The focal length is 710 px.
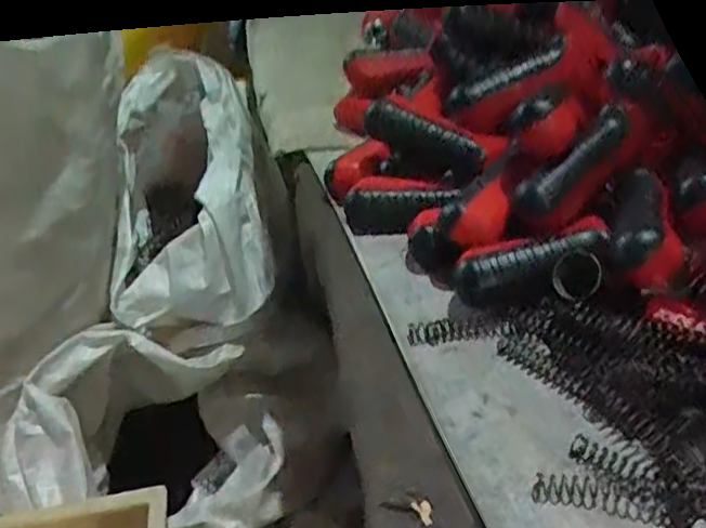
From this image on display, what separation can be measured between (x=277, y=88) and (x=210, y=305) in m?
0.28

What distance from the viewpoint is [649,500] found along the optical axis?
356mm

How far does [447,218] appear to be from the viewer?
505 millimetres

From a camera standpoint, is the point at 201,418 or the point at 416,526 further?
the point at 201,418

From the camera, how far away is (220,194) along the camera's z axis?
2.887 feet

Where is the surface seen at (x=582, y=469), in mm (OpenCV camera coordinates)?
(120, 107, 373)

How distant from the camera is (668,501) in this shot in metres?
0.35

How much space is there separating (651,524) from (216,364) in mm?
589

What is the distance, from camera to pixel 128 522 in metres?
0.70

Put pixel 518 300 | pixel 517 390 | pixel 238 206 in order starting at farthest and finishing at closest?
pixel 238 206, pixel 518 300, pixel 517 390

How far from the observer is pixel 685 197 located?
17.10 inches

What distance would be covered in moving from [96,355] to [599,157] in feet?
1.83

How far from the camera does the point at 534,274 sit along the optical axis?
0.47 metres

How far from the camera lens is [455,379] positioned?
0.43m

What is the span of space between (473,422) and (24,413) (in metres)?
0.53

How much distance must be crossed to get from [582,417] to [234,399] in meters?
0.58

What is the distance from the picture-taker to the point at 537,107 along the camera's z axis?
1.571 ft

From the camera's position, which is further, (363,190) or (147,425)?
(147,425)

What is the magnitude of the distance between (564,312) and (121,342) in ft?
1.65

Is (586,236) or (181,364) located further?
(181,364)

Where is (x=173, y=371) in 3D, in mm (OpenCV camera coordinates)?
(-209, 126, 834)

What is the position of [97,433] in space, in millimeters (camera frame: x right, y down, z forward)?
(-312, 207, 874)

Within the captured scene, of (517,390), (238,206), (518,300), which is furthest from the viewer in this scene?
(238,206)
